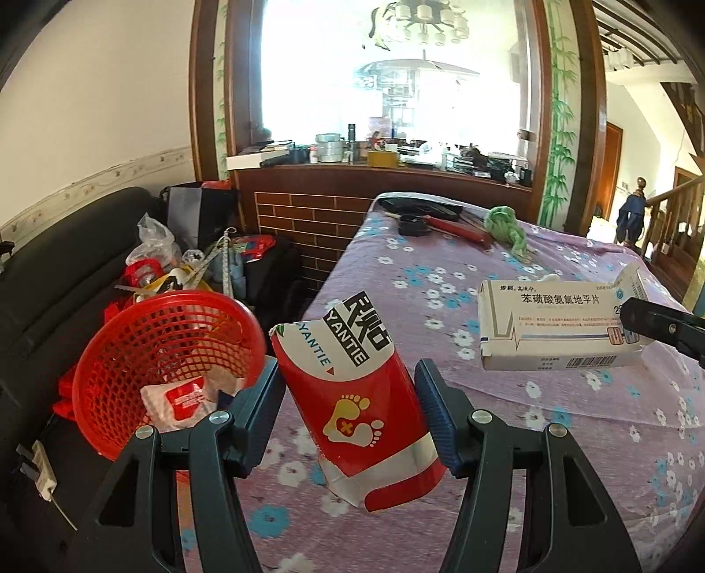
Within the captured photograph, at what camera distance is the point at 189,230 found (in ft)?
3.00

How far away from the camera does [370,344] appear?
0.335 ft

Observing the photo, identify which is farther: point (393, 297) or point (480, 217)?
point (480, 217)

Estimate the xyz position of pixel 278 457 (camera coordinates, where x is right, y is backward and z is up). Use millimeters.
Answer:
(-51, -160, -115)

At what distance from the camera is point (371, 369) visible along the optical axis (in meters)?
0.10

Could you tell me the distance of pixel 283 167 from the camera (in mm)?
938

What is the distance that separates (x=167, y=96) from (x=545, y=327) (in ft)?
5.61

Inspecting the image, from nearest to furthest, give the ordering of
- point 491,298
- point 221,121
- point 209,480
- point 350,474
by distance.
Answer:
point 209,480
point 350,474
point 491,298
point 221,121

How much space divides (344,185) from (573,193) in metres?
0.95

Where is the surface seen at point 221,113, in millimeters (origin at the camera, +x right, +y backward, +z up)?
(-639, -1013, 892)

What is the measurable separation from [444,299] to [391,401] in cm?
26.2

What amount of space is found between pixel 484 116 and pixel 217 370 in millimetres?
1136

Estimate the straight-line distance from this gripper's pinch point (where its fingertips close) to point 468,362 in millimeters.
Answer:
165

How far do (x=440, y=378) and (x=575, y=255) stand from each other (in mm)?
660

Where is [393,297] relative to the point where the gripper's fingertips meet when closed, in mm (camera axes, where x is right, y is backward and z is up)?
(53, -204, 30)

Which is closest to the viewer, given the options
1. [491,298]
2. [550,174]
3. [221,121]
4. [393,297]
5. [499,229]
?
[491,298]

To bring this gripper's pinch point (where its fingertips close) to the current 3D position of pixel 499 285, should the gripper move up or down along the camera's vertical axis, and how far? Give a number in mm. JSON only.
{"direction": "up", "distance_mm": 39}

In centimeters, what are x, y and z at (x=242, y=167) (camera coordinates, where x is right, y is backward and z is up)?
(-44.4, -95.9, 51.3)

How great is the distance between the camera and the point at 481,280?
14.89 inches

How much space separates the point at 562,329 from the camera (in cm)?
11.2

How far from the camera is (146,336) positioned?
25.4 cm

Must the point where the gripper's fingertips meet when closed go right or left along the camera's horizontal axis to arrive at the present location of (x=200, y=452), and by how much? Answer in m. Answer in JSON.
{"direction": "left", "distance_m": 0.042}

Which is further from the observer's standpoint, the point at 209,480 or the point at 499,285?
the point at 499,285

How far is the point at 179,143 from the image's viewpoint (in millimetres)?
1135

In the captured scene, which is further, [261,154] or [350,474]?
[261,154]

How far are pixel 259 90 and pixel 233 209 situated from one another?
0.61 meters

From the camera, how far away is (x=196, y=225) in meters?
0.92
